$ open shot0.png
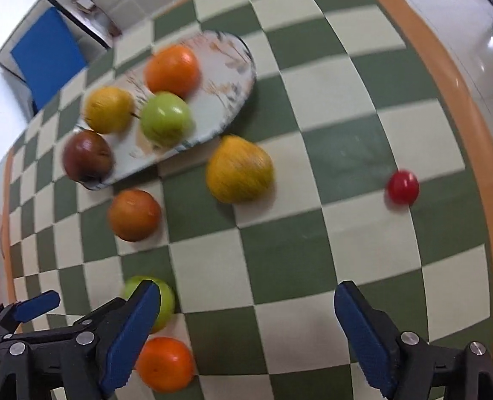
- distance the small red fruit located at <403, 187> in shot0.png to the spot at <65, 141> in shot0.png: 49 centimetres
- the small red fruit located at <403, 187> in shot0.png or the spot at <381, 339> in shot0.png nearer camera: the spot at <381, 339> in shot0.png
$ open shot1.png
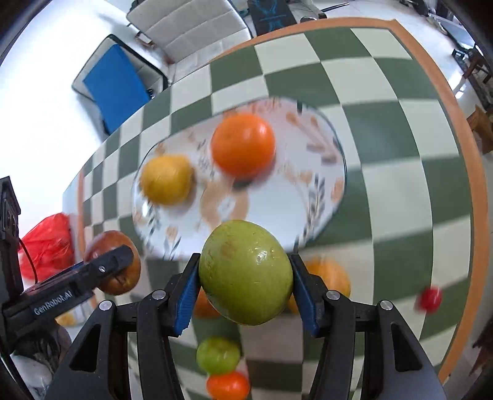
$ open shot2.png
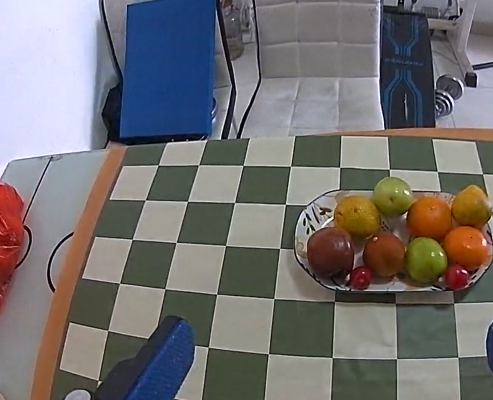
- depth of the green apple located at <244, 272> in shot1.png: 9 centimetres
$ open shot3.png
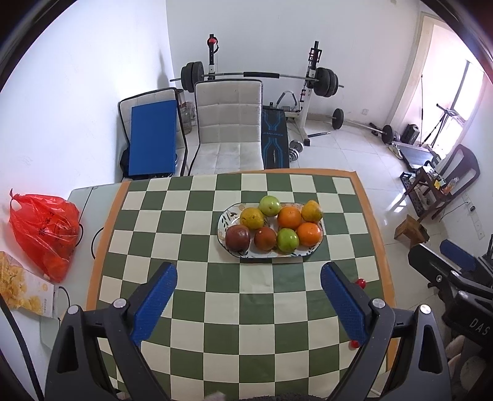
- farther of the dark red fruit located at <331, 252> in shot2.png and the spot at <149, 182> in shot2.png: the spot at <149, 182> in shot2.png
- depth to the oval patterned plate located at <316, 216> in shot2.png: 54 centimetres
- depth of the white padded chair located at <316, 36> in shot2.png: 113 centimetres
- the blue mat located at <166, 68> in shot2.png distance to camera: 110 centimetres
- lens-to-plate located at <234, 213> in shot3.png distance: 52 centimetres
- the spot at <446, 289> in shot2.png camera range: 42 centimetres
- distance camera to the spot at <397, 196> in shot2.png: 47 centimetres
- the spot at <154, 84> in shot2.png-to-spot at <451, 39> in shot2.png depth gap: 80 centimetres
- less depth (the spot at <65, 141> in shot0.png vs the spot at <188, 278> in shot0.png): the spot at <188, 278> in shot0.png
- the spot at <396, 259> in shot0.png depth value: 20 centimetres
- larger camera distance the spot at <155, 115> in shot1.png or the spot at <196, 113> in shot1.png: the spot at <155, 115> in shot1.png
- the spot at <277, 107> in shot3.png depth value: 201 centimetres
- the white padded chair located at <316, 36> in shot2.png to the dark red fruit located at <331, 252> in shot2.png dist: 91 centimetres
